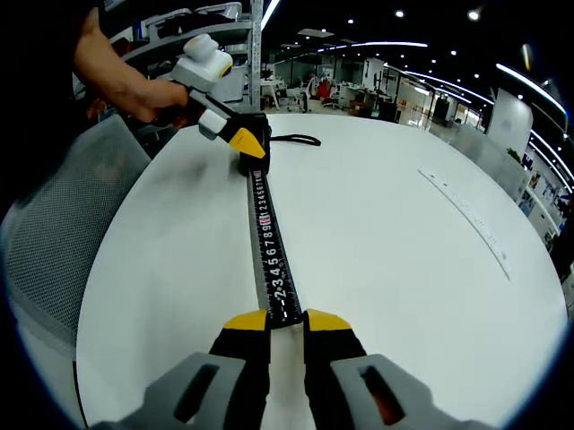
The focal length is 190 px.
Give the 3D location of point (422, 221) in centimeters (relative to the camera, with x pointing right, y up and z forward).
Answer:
(18.2, 0.0, 21.5)

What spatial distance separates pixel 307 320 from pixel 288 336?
0.04 m

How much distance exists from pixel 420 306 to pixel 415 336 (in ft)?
0.10

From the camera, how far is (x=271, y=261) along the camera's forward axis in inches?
5.75

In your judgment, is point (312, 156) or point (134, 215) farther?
point (312, 156)

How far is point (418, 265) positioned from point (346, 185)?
150 millimetres

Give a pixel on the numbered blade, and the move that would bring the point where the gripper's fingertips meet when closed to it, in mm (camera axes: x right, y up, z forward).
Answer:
[266,237], offset (-25, 47, 39)

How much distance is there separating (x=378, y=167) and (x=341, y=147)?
0.10 meters

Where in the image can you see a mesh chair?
(54, 233)

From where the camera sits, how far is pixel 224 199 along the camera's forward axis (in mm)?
231

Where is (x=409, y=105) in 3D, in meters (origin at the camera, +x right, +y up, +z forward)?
(3.502, 3.426, 3.987)

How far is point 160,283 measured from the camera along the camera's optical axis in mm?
141

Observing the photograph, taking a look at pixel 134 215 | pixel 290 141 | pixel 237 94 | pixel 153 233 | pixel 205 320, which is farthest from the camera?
pixel 237 94

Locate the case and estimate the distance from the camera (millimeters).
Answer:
(263,128), 242 millimeters

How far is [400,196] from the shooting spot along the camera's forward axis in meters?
0.25

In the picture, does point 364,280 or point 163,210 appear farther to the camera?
point 163,210

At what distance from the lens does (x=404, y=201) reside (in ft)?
0.81

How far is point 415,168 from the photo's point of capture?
33.6 centimetres

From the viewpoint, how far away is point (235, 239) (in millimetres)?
185

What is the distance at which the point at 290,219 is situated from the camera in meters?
0.21
